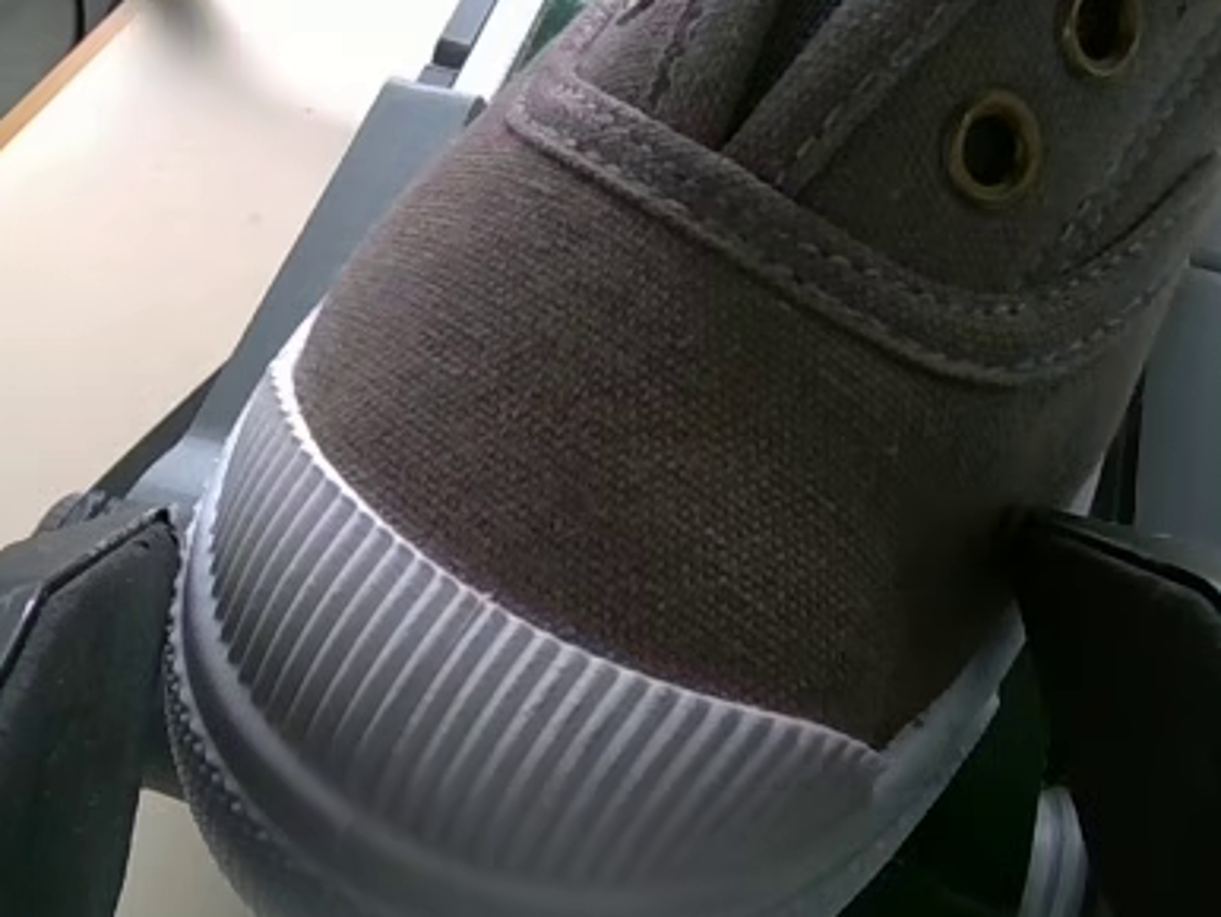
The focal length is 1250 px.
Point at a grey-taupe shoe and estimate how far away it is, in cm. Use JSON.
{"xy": [596, 627], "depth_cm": 8.5}
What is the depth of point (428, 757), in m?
0.081
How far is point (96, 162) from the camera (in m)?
0.253
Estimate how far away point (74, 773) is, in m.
0.080
